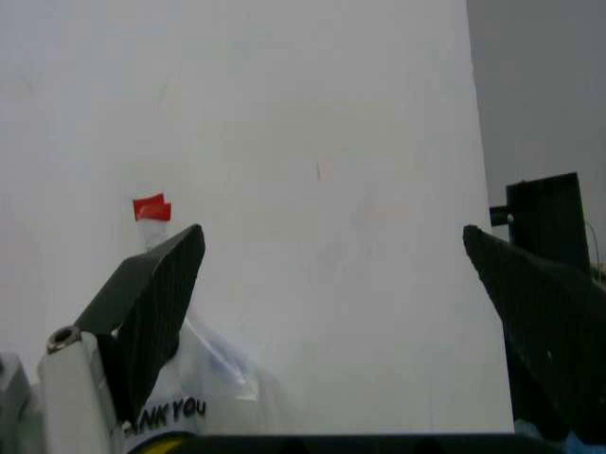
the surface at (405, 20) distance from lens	44.4 cm
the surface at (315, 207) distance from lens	45.5 cm
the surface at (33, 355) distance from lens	47.6 cm
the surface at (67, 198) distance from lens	47.4 cm
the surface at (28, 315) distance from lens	47.6 cm
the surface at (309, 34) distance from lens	45.4 cm
